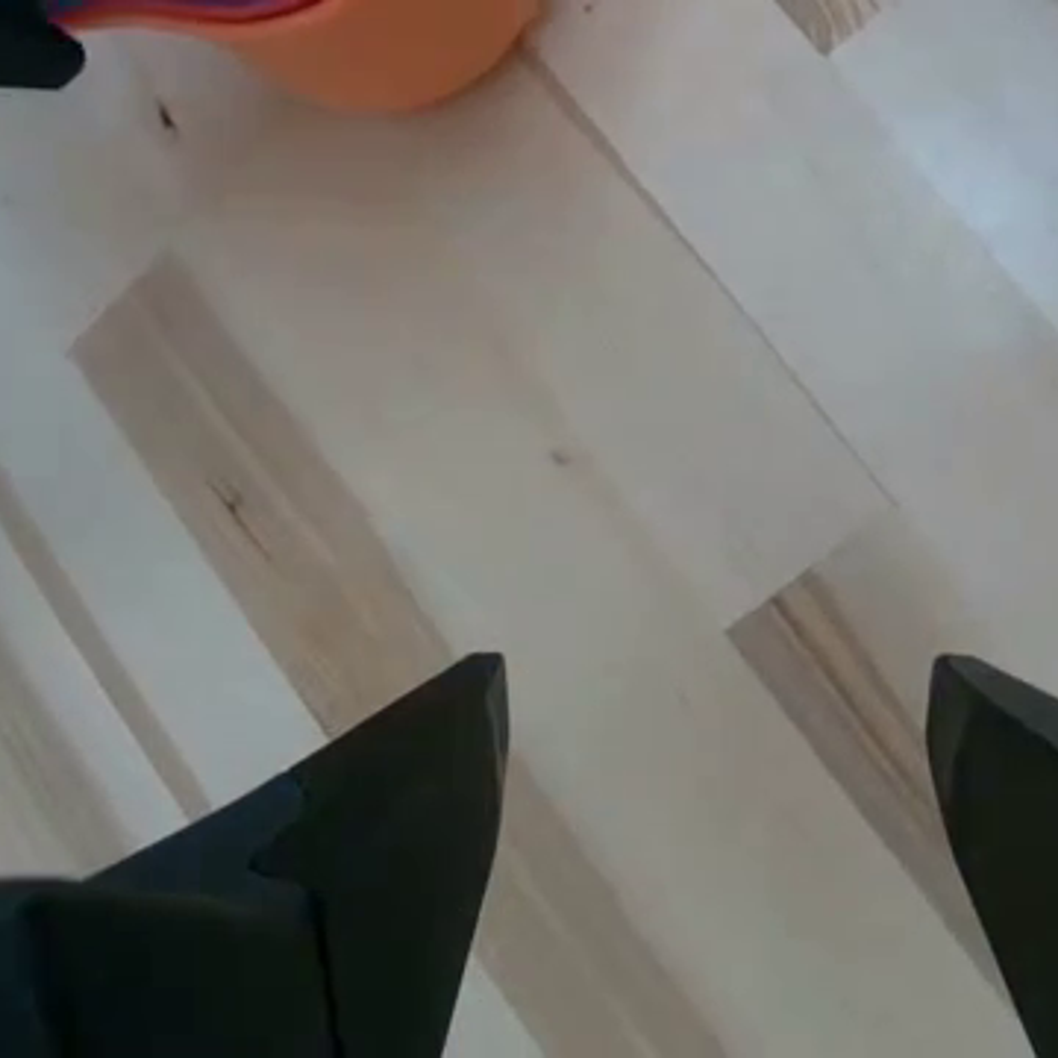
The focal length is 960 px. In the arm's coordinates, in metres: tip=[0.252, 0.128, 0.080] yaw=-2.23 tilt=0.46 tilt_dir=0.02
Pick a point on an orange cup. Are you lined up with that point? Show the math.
Orange cup: at (377, 57)
Going straight down, the gripper lands at: (819, 626)
Offset right in the picture: about -0.078 m
Offset up in the picture: about 0.109 m
Picture right, in the arm's axes = (cos(yaw), sin(yaw)) = (cos(-2.23), sin(-2.23)) = (-0.612, -0.790)
Picture up, in the arm's axes = (-sin(yaw), cos(yaw)) = (0.790, -0.612)
Move = offset right * picture right + offset up * picture up = -0.078 * (-0.612, -0.790) + 0.109 * (0.790, -0.612) = (0.134, -0.005) m
Goal = tip + move = (0.252, 0.128) + (0.134, -0.005) = (0.386, 0.123) m
Length of the move = sqrt(0.134^2 + (-0.005)^2) = 0.134 m
Lined up (within 0.02 m)? 0.134 >= 0.02, so no
